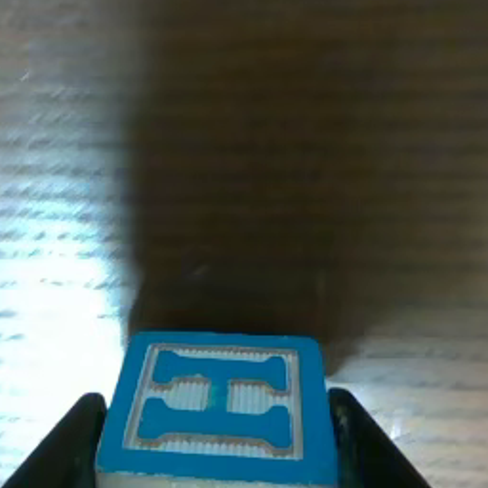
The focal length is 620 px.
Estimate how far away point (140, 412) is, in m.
0.081
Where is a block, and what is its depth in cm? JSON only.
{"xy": [218, 458], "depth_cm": 7.5}
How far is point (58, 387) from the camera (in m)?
0.110
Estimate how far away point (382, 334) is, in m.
0.102
